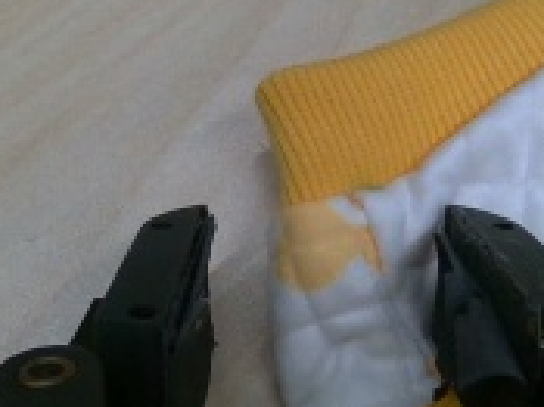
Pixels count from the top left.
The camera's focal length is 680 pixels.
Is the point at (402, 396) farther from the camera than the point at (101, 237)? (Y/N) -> N.
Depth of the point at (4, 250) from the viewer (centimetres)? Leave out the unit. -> 11.6
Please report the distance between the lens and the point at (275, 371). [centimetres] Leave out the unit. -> 10.3
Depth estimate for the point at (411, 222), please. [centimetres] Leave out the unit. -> 9.5
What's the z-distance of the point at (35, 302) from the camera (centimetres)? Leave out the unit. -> 11.2
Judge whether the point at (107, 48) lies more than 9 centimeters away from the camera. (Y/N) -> Y.
